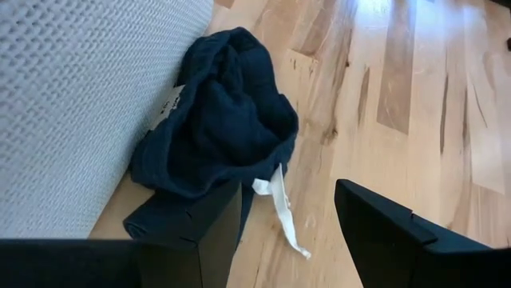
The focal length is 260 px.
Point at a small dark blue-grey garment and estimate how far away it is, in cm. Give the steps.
Location: (222, 140)
Edge pixels: (164, 120), (270, 176)
Size in the image = √((270 - 164)² + (176 - 120)²) = 120 px
Actual size ≈ 9.8 cm
Distance = focal length · actual size / size in the image = 260 · 9.8 / 120 = 21.2 cm
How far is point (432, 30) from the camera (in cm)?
41.3
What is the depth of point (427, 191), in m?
0.292
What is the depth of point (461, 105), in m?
0.358
